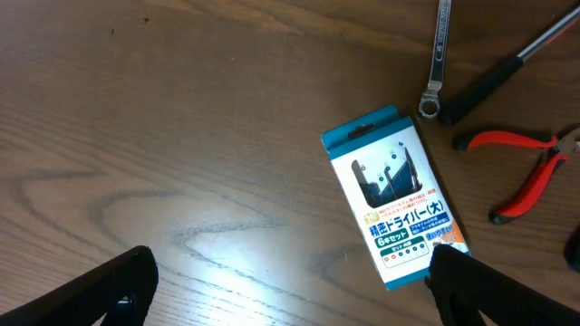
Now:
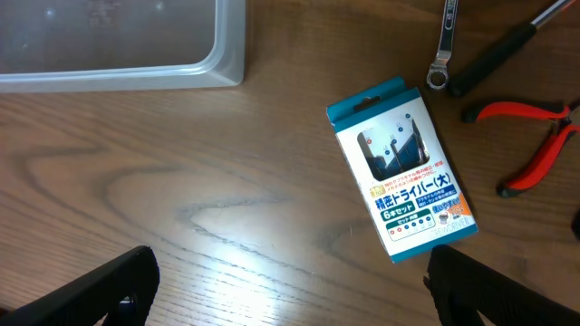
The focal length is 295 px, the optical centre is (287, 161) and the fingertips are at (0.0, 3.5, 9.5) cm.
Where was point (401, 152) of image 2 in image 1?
[395, 179]
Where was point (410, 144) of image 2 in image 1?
[403, 171]
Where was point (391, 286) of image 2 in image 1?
[386, 313]
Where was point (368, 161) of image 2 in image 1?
[362, 188]
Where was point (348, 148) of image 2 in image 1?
[342, 174]
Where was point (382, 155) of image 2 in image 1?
[376, 181]
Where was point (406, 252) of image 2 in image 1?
[400, 279]
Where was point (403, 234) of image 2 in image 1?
[397, 262]
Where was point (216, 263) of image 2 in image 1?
[210, 289]
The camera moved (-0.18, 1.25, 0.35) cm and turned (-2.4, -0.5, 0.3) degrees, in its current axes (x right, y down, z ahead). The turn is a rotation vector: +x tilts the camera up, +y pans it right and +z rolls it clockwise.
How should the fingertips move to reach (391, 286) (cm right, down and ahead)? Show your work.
In image 1: (386, 313)
Lens distortion: small
Corrected for the turn = (386, 313) rotated by (2.4, 0.5, -0.3) degrees = (388, 298)
Parallax in y = 298 - 286 = 12 px
Pixels from centre = 298 - 161 = 137 px
Depth = (focal length * move down - pixels from centre * move ahead) / parallax = (295 * 1.25 - 137 * 0.35) / 12 = (368.75 - 47.95) / 12 = 320.8 / 12 = 26.7 cm
Right of the camera: about 9.6 cm
Down from the camera: about 11.5 cm
Offset = (right, down, depth) - fingertips = (9.6, 11.5, 26.7) - (0.0, 3.5, 9.5) = (9.6, 8.0, 17.2) cm
Between the fingers? no
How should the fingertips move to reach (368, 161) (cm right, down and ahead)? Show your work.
In image 1: (362, 188)
Lens distortion: small
Corrected for the turn = (362, 188) rotated by (2.4, 0.5, -0.3) degrees = (365, 175)
Parallax in y = 175 - 161 = 14 px
Pixels from centre = 175 - 161 = 14 px
Depth = (focal length * move down - pixels from centre * move ahead) / parallax = (295 * 1.25 - 14 * 0.35) / 14 = (368.75 - 4.9) / 14 = 363.85 / 14 = 26.0 cm
Right of the camera = (x - centre x) * depth / focal length = (368 - 287) * 26.0 / 295 = 7.1 cm
Down from the camera = (y - centre y) * depth / focal length = (161 - 161) * 26.0 / 295 = 0.0 cm
Offset = (right, down, depth) - fingertips = (7.1, 0.0, 26.0) - (0.0, 3.5, 9.5) = (7.1, -3.5, 16.5) cm
Between the fingers? no
